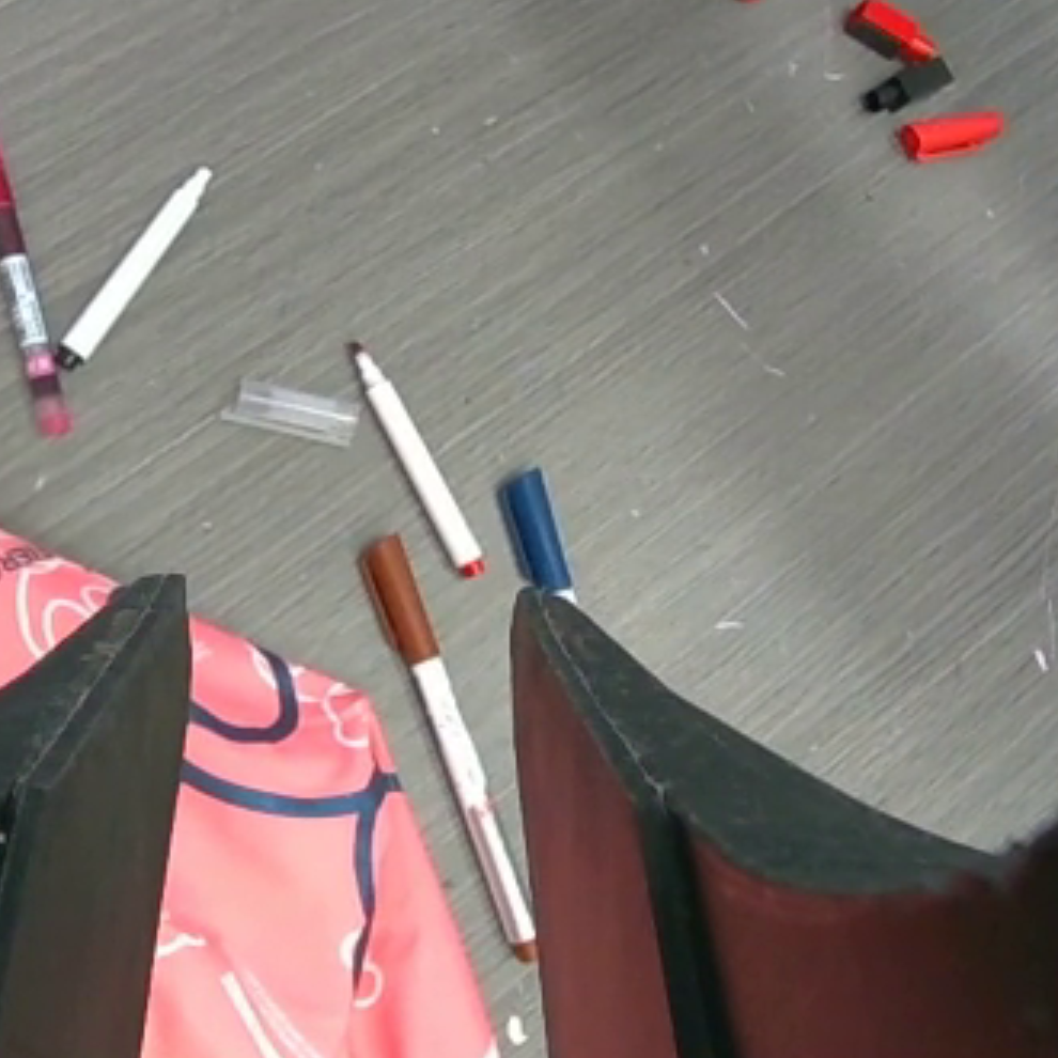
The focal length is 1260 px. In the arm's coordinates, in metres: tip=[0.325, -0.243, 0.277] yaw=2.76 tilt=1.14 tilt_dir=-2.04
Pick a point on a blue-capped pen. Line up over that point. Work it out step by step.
Blue-capped pen: at (533, 530)
Spot straight below the gripper: (195, 712)
Error right in the picture ~ 0.109 m
Error up in the picture ~ 0.061 m
Picture right, in the arm's axes = (cos(yaw), sin(yaw)) = (cos(2.76), sin(2.76)) = (-0.928, 0.372)
Picture up, in the arm's axes = (-sin(yaw), cos(yaw)) = (-0.372, -0.928)
Move = error right * picture right + error up * picture up = 0.109 * (-0.928, 0.372) + 0.061 * (-0.372, -0.928) = (-0.124, -0.016) m
Goal = tip + move = (0.325, -0.243) + (-0.124, -0.016) = (0.201, -0.259) m
Distance to move = sqrt((-0.124)**2 + (-0.016)**2) = 0.125 m
Already lined up (within 0.02 m)? 0.125 >= 0.02, so no
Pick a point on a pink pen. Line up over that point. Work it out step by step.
Pink pen: at (8, 251)
Spot straight below the gripper: (195, 712)
Error right in the picture ~ -0.066 m
Error up in the picture ~ 0.143 m
Picture right, in the arm's axes = (cos(yaw), sin(yaw)) = (cos(2.76), sin(2.76)) = (-0.928, 0.372)
Picture up, in the arm's axes = (-sin(yaw), cos(yaw)) = (-0.372, -0.928)
Move = error right * picture right + error up * picture up = -0.066 * (-0.928, 0.372) + 0.143 * (-0.372, -0.928) = (0.008, -0.157) m
Goal = tip + move = (0.325, -0.243) + (0.008, -0.157) = (0.333, -0.400) m
Distance to move = sqrt(0.008**2 + (-0.157)**2) = 0.157 m
Already lined up (within 0.02 m)? 0.157 >= 0.02, so no
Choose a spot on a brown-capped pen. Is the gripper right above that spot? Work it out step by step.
Brown-capped pen: at (447, 732)
Spot straight below the gripper: (195, 712)
Error right in the picture ~ 0.080 m
Error up in the picture ~ -0.006 m
Picture right, in the arm's axes = (cos(yaw), sin(yaw)) = (cos(2.76), sin(2.76)) = (-0.928, 0.372)
Picture up, in the arm's axes = (-sin(yaw), cos(yaw)) = (-0.372, -0.928)
Move = error right * picture right + error up * picture up = 0.080 * (-0.928, 0.372) + (-0.006) * (-0.372, -0.928) = (-0.072, 0.035) m
Goal = tip + move = (0.325, -0.243) + (-0.072, 0.035) = (0.253, -0.208) m
Distance to move = sqrt((-0.072)**2 + 0.035**2) = 0.080 m
Lined up (within 0.02 m)? 0.080 >= 0.02, so no
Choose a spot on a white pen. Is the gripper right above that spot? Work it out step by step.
White pen: at (136, 267)
Spot straight below the gripper: (195, 712)
Error right in the picture ~ -0.025 m
Error up in the picture ~ 0.141 m
Picture right, in the arm's axes = (cos(yaw), sin(yaw)) = (cos(2.76), sin(2.76)) = (-0.928, 0.372)
Picture up, in the arm's axes = (-sin(yaw), cos(yaw)) = (-0.372, -0.928)
Move = error right * picture right + error up * picture up = -0.025 * (-0.928, 0.372) + 0.141 * (-0.372, -0.928) = (-0.029, -0.140) m
Goal = tip + move = (0.325, -0.243) + (-0.029, -0.140) = (0.296, -0.383) m
Distance to move = sqrt((-0.029)**2 + (-0.140)**2) = 0.143 m
Lined up (within 0.02 m)? 0.143 >= 0.02, so no
